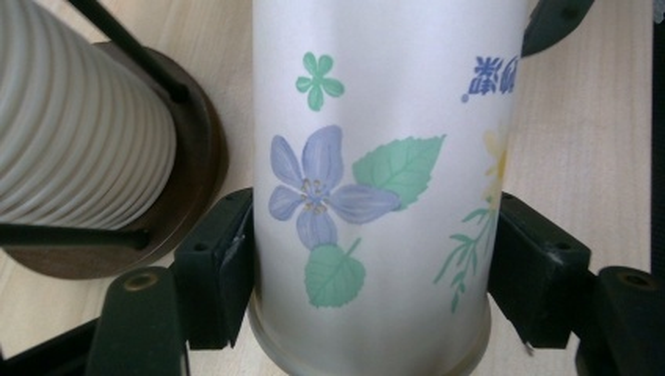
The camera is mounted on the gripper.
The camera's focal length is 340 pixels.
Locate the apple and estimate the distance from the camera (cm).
apple not visible

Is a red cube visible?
nope

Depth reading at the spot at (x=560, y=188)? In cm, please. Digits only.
14.3

